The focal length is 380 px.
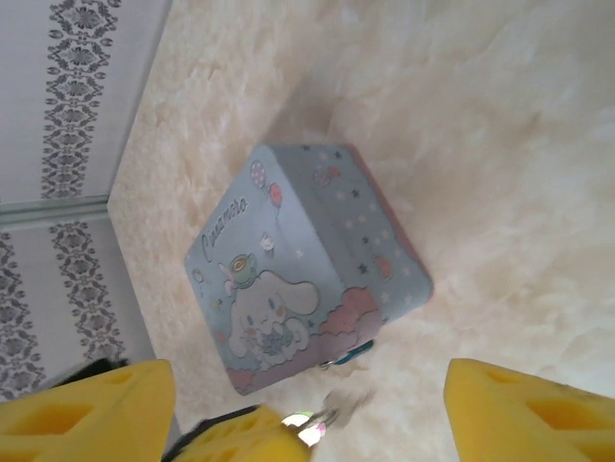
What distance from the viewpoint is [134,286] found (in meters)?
0.735

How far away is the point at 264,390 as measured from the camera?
423 millimetres

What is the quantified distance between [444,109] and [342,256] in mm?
102

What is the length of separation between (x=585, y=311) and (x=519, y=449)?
153 millimetres

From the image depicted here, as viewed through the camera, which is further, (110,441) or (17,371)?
(17,371)

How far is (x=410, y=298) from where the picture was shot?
0.223m

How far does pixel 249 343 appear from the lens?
278 mm

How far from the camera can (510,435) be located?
0.065 meters

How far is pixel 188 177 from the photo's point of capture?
0.472 metres

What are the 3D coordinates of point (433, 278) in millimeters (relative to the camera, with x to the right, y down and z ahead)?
(80, 27, 239)

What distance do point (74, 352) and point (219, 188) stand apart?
51.1 cm

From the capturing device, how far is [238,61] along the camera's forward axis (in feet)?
1.153

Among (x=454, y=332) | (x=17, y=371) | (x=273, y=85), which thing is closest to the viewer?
(x=454, y=332)

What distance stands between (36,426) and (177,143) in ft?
1.481

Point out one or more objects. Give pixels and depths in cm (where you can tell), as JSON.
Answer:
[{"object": "light-blue cartoon tin", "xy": [298, 279], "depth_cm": 22.0}, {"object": "tiny blue padlock", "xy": [354, 353]}, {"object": "blurred shiny key", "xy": [327, 423]}]

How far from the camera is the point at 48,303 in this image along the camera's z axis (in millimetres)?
704

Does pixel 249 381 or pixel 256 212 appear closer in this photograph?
pixel 256 212

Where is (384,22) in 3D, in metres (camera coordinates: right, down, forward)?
(0.048, -0.131, 0.232)
